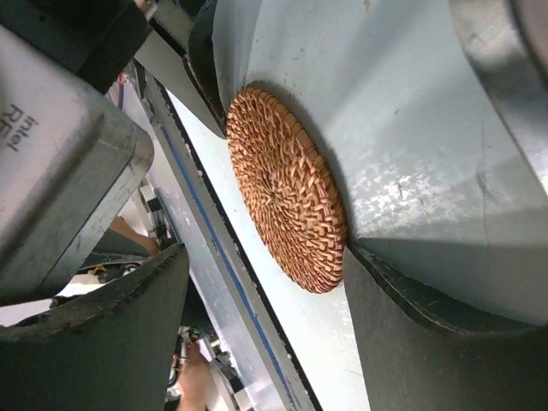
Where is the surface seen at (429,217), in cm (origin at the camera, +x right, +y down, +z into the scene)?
(4.4, 0.3, 10.4)

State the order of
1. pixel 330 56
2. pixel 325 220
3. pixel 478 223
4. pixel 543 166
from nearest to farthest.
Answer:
1. pixel 543 166
2. pixel 478 223
3. pixel 330 56
4. pixel 325 220

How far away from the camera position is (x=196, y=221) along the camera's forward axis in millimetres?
440

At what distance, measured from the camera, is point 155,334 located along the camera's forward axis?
104 mm

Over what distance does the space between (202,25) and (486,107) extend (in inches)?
4.11

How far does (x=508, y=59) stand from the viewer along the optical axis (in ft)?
0.195

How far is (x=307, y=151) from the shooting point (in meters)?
0.139

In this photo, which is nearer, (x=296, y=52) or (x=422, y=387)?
(x=422, y=387)

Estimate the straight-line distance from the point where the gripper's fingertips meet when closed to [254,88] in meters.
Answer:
0.071

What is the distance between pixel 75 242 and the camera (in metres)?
0.068

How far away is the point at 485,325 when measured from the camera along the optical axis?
0.068 metres

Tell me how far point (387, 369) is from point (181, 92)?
15.3 cm

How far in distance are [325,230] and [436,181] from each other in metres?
0.057

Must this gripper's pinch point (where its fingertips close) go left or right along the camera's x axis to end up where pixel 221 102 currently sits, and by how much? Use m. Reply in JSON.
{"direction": "left", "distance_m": 0.025}

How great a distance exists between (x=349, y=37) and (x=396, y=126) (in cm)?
2.9

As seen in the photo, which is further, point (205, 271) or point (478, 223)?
point (205, 271)

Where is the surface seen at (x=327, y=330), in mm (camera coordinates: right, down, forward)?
(30, 71, 211)

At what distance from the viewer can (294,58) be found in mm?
133

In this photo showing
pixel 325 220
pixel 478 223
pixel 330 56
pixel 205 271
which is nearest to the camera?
pixel 478 223

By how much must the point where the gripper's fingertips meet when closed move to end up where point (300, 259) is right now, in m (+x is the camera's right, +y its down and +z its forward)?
(0.017, 0.009, 0.031)

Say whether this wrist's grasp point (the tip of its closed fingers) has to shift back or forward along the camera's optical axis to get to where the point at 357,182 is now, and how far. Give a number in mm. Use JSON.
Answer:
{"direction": "back", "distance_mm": 21}

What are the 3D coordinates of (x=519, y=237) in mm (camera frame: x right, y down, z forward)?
(54, 7, 82)

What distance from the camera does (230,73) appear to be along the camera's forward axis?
0.189 meters

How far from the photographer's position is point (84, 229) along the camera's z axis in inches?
2.68

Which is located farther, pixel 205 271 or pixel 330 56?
pixel 205 271

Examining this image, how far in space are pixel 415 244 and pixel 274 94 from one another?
8.5 cm

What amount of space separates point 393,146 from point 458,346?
60mm
